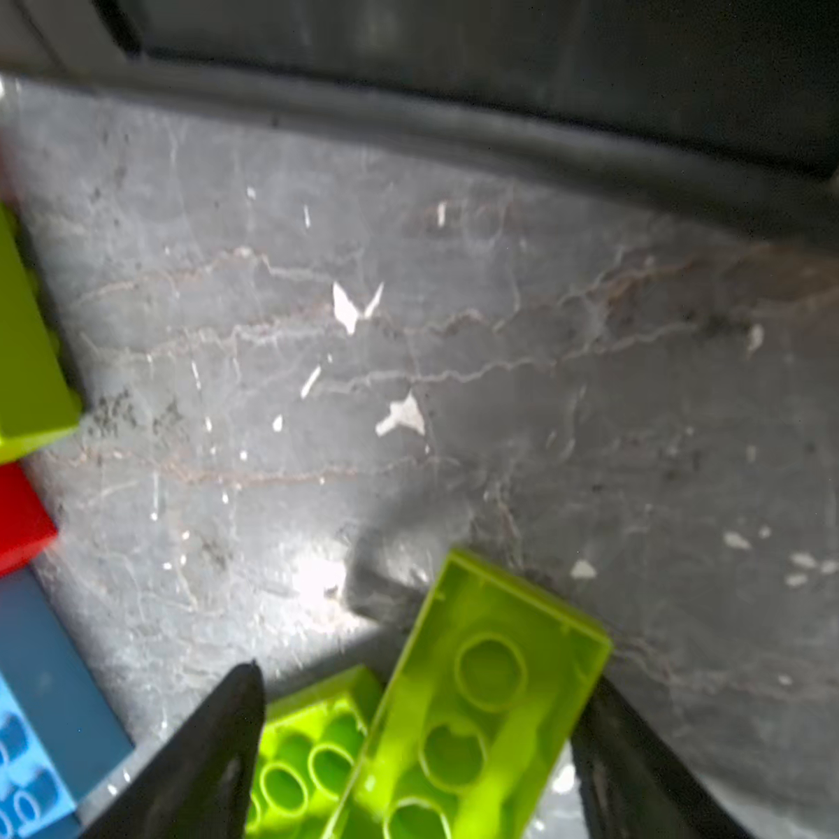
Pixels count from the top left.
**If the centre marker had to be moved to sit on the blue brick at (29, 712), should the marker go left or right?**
left

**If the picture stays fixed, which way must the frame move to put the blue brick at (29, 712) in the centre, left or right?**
left

